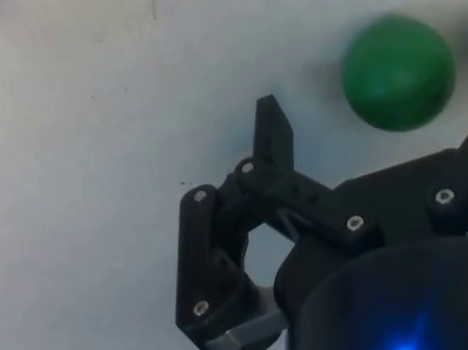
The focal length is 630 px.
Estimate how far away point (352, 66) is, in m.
0.235
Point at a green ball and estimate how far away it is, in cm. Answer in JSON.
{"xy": [397, 77], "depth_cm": 22.4}
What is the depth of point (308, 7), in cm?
24.6
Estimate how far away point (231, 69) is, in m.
0.266
